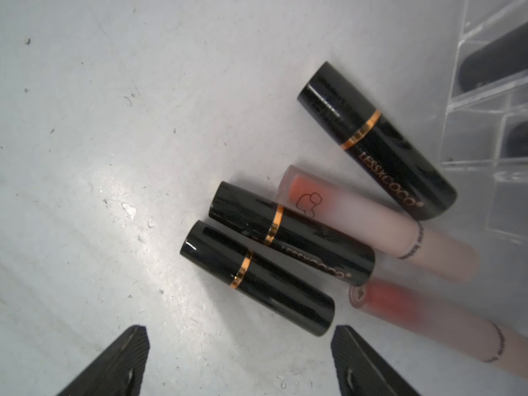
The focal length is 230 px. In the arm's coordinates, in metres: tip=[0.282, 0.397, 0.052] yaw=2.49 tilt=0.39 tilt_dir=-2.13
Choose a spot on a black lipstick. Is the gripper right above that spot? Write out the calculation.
Black lipstick: at (247, 212)
Going straight down, the gripper lands at: (244, 298)
Offset right in the picture ≈ 0.002 m
Offset up in the picture ≈ 0.047 m
Picture right, in the arm's axes = (cos(yaw), sin(yaw)) = (cos(2.49), sin(2.49)) = (-0.795, 0.606)
Picture up, in the arm's axes = (-sin(yaw), cos(yaw)) = (-0.606, -0.795)
Move = offset right × picture right + offset up × picture up = 0.002 × (-0.795, 0.606) + 0.047 × (-0.606, -0.795) = (-0.030, -0.036) m
New position = tip + move = (0.282, 0.397) + (-0.030, -0.036) = (0.252, 0.361) m
Length of the move = √((-0.030)² + (-0.036)²) = 0.047 m
Lined up (within 0.02 m)? 0.047 ≥ 0.02, so no
